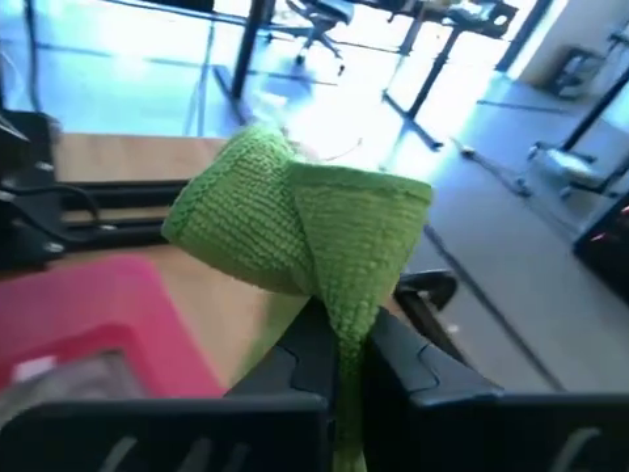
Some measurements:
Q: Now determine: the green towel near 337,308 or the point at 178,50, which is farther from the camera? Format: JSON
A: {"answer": "point at 178,50"}
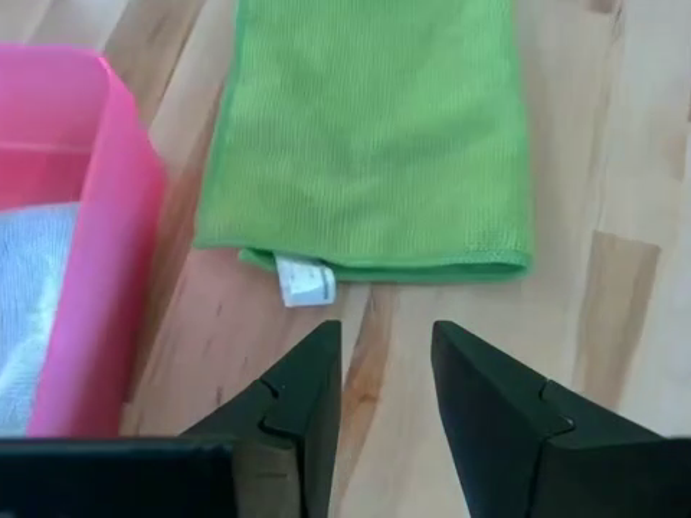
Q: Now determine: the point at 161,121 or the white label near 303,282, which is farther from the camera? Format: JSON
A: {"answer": "point at 161,121"}
